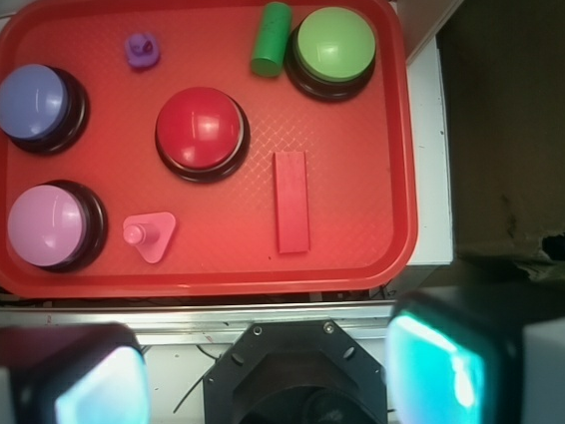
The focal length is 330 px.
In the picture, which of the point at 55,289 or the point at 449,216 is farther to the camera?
the point at 449,216

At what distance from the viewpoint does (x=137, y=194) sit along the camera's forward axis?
30.4 centimetres

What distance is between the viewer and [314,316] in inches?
11.05

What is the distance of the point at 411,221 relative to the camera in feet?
0.996

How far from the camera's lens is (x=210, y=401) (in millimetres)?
252

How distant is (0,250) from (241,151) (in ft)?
0.808

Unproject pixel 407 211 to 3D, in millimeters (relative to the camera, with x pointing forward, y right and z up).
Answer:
(305, 115, 1)

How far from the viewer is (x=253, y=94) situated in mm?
324

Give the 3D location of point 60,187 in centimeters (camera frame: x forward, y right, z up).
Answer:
(27.4, -19.4, 2.3)

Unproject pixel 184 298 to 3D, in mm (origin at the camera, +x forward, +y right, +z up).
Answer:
(291, -89, -79)

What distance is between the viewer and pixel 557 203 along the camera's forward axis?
9.49 inches

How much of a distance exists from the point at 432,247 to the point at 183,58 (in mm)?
309

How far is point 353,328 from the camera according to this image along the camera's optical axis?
0.277 m

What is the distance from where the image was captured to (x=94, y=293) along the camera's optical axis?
277 millimetres

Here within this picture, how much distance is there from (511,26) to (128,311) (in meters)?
0.412

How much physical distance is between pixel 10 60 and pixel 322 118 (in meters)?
0.324

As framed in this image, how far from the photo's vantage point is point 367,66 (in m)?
0.301

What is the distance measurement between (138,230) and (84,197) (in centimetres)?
7.8

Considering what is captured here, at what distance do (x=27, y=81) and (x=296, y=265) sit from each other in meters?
0.301
